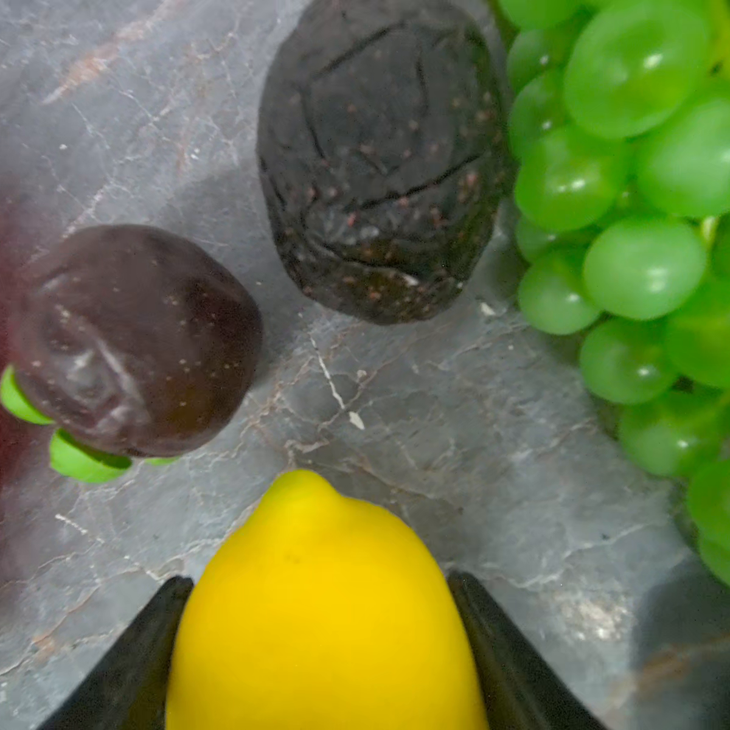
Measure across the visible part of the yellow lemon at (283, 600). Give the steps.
Physical span ≈ 4.8 cm
Endpoints: (188, 600), (452, 600)
Apparent span = 452 - 188 = 264 px
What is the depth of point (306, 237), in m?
0.082
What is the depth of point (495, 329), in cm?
11.6
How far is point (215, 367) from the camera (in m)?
0.095
